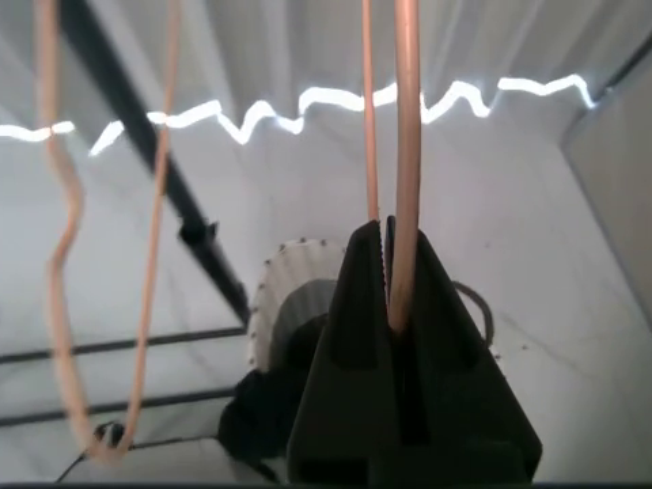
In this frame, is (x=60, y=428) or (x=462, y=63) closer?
(x=60, y=428)

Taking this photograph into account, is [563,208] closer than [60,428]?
No

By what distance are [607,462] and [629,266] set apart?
1.640 feet

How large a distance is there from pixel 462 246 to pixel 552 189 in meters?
0.34

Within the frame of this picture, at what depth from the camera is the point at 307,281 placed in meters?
0.83

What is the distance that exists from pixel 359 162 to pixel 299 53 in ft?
1.10

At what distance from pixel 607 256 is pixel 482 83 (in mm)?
620

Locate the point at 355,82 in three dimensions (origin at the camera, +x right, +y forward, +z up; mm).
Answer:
(85, 1261, 467)

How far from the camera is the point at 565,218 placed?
1214 mm

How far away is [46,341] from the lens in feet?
3.51

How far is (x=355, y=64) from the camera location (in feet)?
3.92

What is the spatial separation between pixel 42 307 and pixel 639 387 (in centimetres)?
148.2

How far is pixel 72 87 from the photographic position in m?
1.13

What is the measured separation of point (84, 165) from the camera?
4.094 ft

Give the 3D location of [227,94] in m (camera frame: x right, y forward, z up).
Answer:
(-0.263, 1.192, 0.403)

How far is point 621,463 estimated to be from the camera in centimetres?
97.8

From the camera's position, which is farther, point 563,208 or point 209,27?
point 563,208

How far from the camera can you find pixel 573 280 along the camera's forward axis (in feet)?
3.75

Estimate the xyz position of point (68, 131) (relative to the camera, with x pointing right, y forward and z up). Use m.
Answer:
(-0.724, 1.267, 0.320)

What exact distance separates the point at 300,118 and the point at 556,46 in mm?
771

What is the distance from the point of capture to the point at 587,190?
4.083 feet
